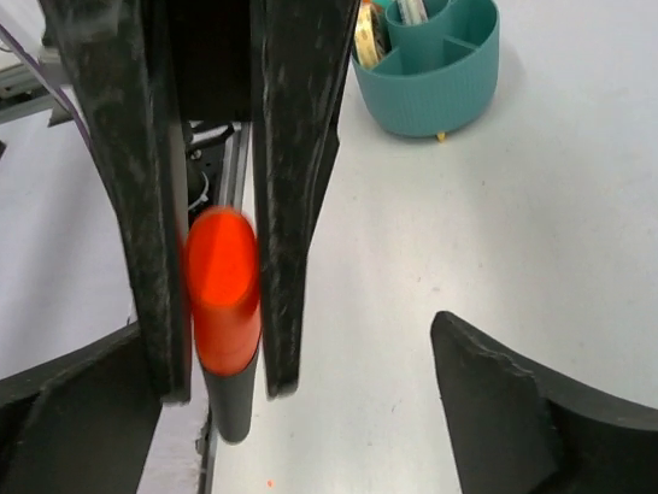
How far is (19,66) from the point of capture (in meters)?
0.90

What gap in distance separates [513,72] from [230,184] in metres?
0.35

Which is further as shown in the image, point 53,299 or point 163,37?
point 53,299

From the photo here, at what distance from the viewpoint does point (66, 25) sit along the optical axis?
7.4 centimetres

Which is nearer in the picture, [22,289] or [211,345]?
[211,345]

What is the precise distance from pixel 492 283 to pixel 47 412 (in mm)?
383

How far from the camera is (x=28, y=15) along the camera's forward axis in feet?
1.21

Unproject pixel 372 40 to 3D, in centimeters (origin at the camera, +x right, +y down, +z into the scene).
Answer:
(4.2, -19.8, 46.0)

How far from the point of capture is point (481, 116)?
0.53 m

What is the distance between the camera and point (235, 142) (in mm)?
624

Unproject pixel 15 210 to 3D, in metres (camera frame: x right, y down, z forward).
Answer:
(-0.468, -0.055, 0.695)

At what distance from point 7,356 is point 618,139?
0.69 m

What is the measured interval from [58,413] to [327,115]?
2.82 inches

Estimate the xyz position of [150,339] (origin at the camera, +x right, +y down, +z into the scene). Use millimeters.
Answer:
(-34, 18, 89)

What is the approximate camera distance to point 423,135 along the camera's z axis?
51.1 centimetres

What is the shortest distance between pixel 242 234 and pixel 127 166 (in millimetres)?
26

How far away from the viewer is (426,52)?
0.47 m

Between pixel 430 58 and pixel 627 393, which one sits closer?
pixel 627 393

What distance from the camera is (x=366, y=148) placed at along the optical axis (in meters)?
0.55

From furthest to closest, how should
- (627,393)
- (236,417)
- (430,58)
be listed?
(430,58)
(627,393)
(236,417)

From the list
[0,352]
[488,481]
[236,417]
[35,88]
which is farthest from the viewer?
[35,88]

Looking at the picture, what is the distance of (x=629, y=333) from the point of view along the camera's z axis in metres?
0.35

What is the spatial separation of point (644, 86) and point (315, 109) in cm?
53.2
